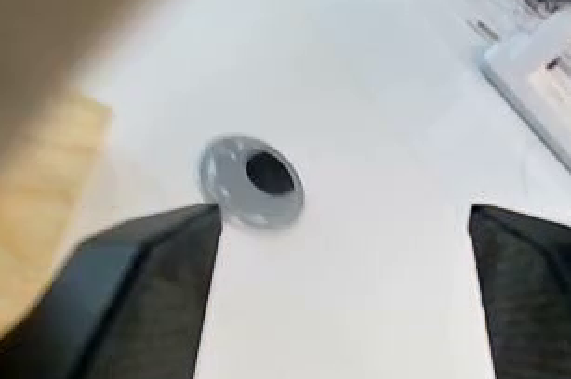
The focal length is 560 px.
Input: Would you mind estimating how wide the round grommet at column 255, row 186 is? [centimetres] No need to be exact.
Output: 5 cm
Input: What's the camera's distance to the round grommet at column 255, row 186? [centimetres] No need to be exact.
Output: 27 cm
